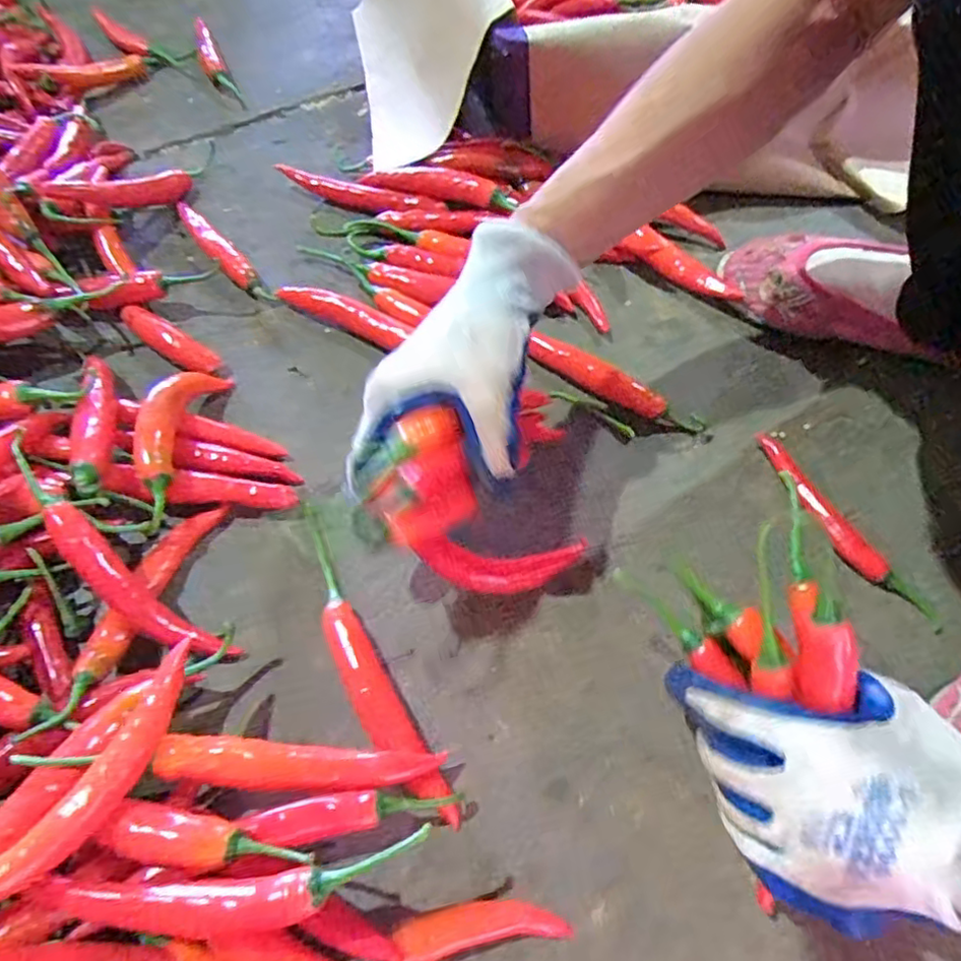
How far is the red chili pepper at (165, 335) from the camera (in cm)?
45.4
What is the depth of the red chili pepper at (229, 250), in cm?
50.0
